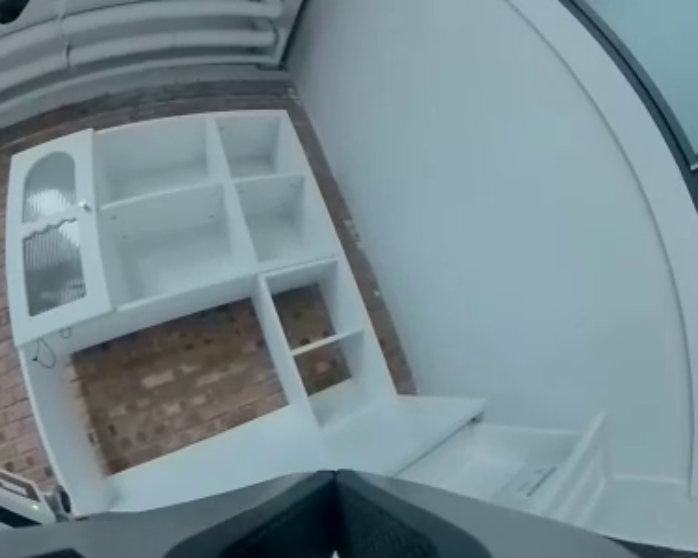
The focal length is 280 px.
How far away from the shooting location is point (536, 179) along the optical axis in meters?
0.62

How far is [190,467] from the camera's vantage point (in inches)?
25.06

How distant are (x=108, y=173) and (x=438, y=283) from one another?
126.8cm

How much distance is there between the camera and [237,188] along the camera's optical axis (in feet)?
2.87

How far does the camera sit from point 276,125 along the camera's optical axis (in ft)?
3.47

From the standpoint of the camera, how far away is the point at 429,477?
454mm

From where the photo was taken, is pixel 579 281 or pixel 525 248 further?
pixel 525 248

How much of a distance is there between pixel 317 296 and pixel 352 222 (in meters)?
0.43

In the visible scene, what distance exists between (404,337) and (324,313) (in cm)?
36.5

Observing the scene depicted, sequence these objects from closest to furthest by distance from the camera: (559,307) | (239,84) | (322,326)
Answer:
(559,307)
(322,326)
(239,84)

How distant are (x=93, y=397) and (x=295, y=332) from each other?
2.489 feet

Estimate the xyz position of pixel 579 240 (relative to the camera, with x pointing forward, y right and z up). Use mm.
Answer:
(561, 538, 109)

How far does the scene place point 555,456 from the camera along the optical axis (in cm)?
35.5

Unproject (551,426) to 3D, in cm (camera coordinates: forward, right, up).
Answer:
(65.5, 61.3, -41.8)

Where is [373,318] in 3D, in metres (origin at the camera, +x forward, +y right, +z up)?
(1.219, 0.107, -0.174)

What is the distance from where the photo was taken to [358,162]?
3.942ft

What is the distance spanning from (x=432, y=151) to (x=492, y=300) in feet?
1.66

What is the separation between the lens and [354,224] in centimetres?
133.3

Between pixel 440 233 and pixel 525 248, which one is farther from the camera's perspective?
pixel 440 233

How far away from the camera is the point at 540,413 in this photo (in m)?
0.69

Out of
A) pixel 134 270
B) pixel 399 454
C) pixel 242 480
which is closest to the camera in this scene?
pixel 399 454

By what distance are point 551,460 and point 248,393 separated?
2.977 ft

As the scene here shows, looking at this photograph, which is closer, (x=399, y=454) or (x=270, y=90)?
(x=399, y=454)
